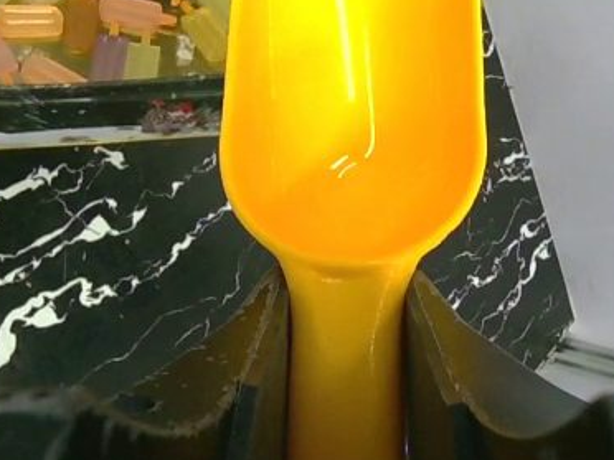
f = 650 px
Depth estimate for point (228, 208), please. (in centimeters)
48.9 centimeters

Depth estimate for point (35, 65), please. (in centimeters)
29.3 centimeters

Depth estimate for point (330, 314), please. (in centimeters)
11.5 centimeters

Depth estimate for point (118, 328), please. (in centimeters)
44.7 centimeters

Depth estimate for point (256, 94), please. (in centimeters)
11.8 centimeters

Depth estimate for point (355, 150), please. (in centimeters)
11.5 centimeters

